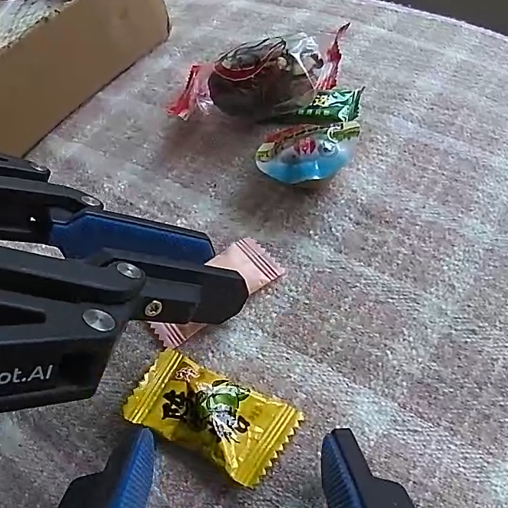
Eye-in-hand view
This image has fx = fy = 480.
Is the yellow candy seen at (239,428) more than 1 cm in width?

Yes

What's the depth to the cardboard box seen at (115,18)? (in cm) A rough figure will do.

Approximately 22 cm.

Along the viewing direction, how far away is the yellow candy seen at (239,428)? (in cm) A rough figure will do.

The camera is 13 cm from the yellow candy seen at (239,428).

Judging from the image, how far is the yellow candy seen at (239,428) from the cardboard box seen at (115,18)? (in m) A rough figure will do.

Approximately 0.23 m.

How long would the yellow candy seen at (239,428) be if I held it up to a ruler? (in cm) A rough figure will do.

Estimated 5 cm.

